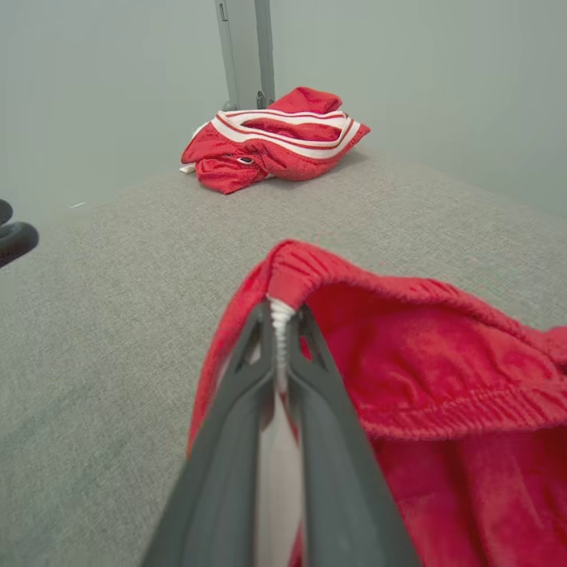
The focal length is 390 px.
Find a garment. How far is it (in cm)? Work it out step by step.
Location: (286, 140)
Edge pixels: (195, 167), (350, 118)
Apparent size = √((350 - 195)² + (167 - 118)²) = 163 px
Real size ≈ 17.6 cm
Distance from the camera = focal length · real size / apparent size = 390 · 17.6 / 163 = 42.1 cm
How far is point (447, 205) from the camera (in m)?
0.344
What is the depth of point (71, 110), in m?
0.828
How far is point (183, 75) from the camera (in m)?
0.924
